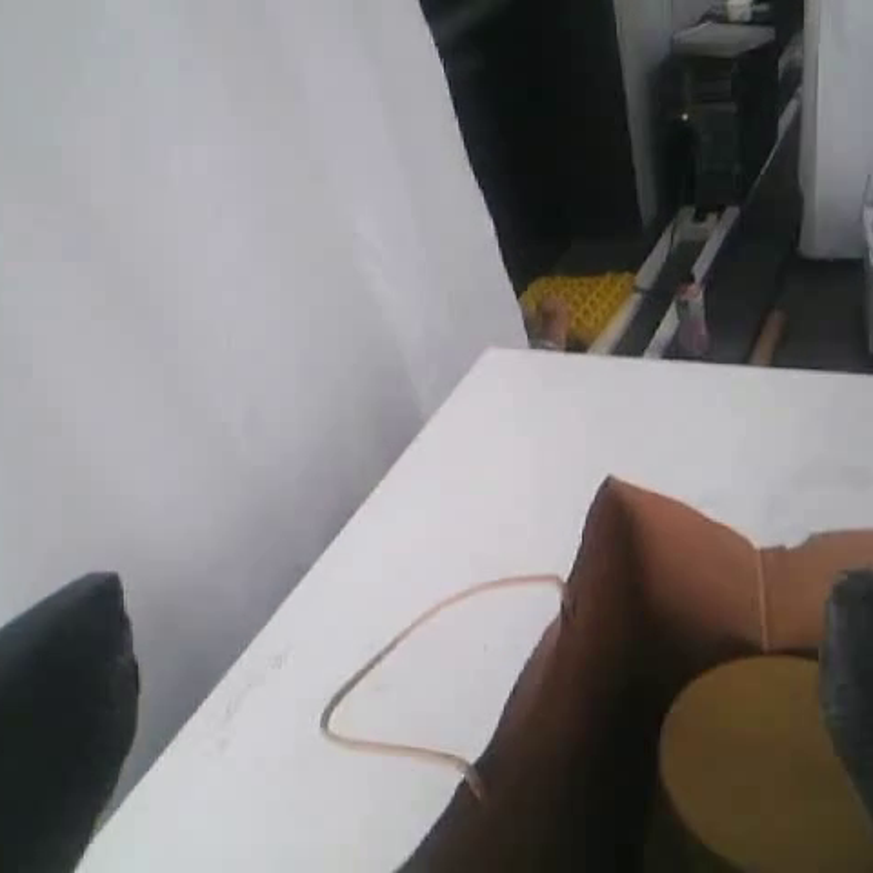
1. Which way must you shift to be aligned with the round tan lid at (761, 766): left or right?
Right
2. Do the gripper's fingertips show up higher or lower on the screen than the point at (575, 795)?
Higher
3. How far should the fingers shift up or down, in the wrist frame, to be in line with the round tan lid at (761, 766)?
6.2 inches down
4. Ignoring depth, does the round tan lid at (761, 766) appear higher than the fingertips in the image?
No
